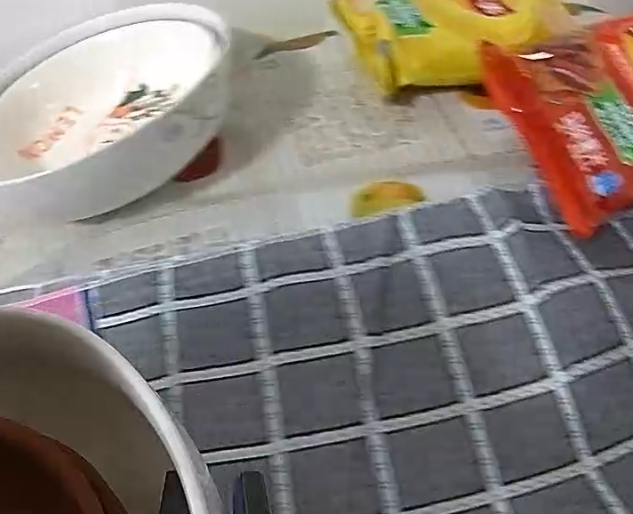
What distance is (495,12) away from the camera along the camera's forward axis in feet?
1.112

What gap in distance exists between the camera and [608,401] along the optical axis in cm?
20.7

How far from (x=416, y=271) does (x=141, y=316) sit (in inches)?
5.27

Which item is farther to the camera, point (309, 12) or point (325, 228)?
point (309, 12)

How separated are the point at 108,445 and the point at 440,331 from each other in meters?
0.160

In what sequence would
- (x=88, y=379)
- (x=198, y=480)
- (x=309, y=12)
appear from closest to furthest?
(x=198, y=480), (x=88, y=379), (x=309, y=12)

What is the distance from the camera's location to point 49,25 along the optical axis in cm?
36.8

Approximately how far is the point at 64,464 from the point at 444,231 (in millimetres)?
211

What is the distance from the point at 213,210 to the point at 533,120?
180 millimetres

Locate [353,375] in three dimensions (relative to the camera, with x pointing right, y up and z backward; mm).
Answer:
(16, -50, -229)

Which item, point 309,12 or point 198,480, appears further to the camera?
point 309,12

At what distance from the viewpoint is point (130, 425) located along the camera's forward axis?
11.7 centimetres

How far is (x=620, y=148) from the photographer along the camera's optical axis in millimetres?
242

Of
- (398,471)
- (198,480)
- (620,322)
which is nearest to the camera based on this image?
(198,480)

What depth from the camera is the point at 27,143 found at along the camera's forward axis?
35.1cm

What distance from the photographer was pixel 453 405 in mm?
216

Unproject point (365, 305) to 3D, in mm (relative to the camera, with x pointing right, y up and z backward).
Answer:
(22, -21, -248)

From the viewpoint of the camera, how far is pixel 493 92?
0.293 m

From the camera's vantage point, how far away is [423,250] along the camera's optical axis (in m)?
0.262

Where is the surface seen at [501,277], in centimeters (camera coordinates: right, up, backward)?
(8.8, -0.7, -25.1)

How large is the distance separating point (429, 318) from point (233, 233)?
4.27 inches

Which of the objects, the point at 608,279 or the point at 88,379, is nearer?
the point at 88,379

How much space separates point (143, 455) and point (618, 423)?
191 mm
